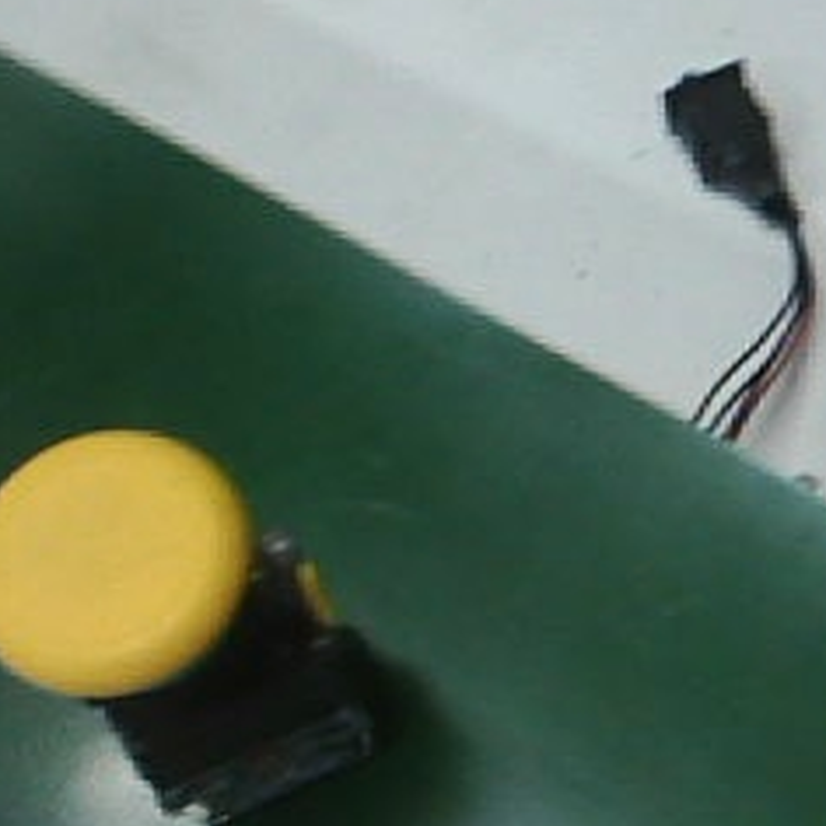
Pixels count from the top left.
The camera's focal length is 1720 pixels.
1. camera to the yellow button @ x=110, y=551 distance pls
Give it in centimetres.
20.4 centimetres
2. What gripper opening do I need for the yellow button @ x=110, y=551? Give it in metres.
0.034 metres
